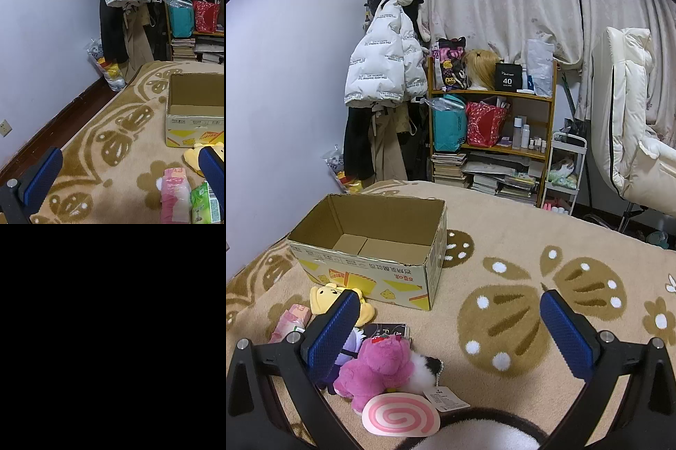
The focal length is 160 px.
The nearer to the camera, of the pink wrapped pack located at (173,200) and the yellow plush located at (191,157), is the pink wrapped pack.
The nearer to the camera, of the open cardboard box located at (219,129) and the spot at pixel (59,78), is the open cardboard box located at (219,129).
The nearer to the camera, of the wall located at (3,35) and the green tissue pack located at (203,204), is the green tissue pack.
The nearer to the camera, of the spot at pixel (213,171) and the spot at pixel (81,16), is the spot at pixel (213,171).
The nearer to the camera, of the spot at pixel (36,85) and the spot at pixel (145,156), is the spot at pixel (145,156).
